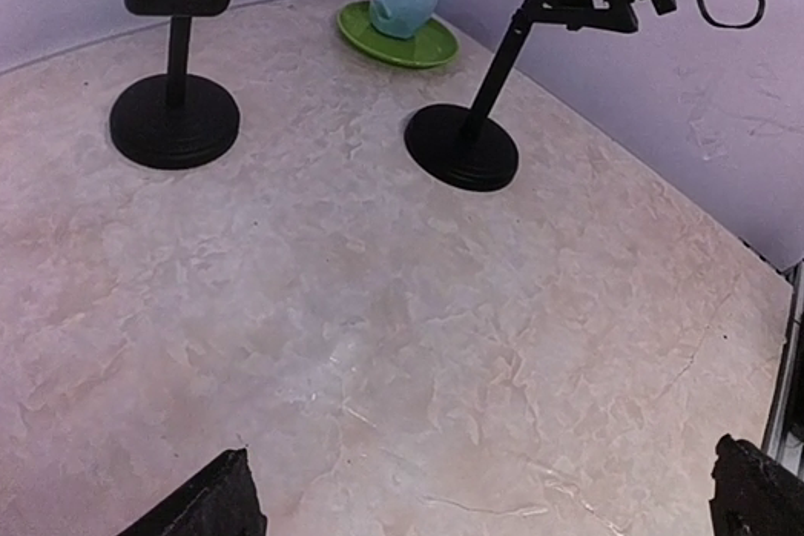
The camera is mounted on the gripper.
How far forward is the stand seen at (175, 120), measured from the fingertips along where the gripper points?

309 mm

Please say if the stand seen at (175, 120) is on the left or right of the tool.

left

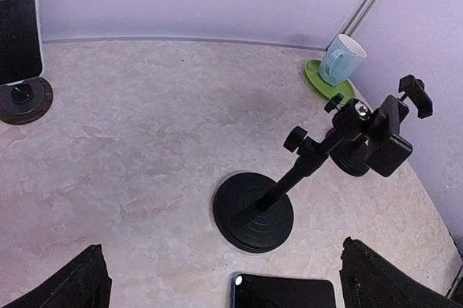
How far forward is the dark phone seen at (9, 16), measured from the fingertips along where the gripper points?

205 mm

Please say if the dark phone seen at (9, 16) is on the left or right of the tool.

left

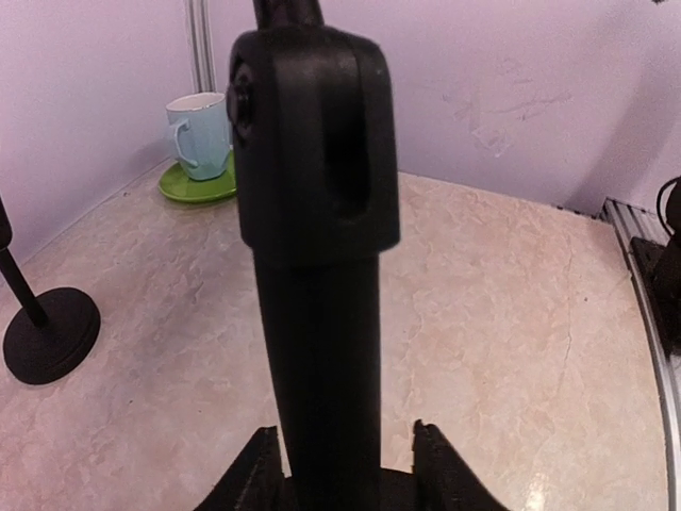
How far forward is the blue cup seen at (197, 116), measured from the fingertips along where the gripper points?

399 mm

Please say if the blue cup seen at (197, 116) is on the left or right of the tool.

left

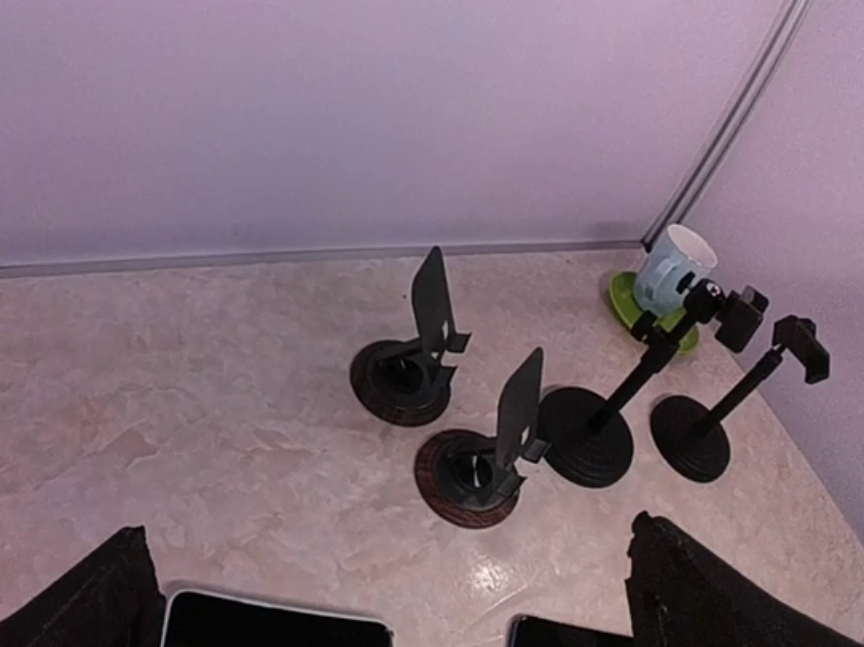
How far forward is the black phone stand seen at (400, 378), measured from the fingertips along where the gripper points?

348 mm

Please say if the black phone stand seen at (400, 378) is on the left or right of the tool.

right

